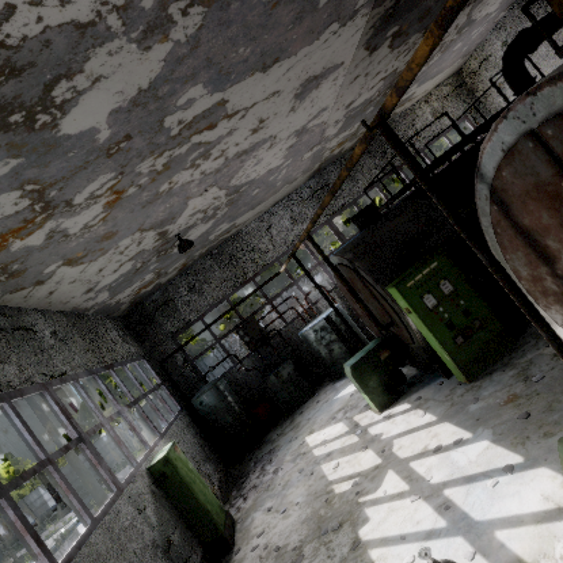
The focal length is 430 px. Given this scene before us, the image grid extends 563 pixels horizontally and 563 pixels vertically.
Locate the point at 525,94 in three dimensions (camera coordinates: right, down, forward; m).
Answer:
(1.94, -1.49, 3.44)

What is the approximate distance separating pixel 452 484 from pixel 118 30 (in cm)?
720

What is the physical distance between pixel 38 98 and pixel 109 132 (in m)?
1.39

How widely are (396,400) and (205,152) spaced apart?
7.18 meters

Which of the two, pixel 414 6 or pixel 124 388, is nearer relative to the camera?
pixel 414 6

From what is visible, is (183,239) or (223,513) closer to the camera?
(223,513)

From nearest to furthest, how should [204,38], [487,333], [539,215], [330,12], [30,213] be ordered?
[539,215]
[204,38]
[30,213]
[330,12]
[487,333]

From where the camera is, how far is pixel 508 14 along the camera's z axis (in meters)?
15.8

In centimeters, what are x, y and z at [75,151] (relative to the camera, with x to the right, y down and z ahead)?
(-280, -177, 582)

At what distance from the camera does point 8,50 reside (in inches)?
152

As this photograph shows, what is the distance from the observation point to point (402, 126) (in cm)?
1894

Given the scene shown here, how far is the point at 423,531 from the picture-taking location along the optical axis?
5.90m

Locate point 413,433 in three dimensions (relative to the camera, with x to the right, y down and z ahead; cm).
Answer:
(255, 294, 852)

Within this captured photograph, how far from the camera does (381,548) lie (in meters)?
6.16

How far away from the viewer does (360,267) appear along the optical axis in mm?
9801

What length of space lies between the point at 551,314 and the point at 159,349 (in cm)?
1463

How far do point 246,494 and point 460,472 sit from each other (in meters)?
7.14

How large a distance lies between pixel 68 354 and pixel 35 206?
15.2ft

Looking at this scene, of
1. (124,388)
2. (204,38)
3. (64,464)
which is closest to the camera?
(204,38)

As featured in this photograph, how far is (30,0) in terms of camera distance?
3603 millimetres

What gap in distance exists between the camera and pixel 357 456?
929 cm

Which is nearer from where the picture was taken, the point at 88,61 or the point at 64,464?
the point at 88,61

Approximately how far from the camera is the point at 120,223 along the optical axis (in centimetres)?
894
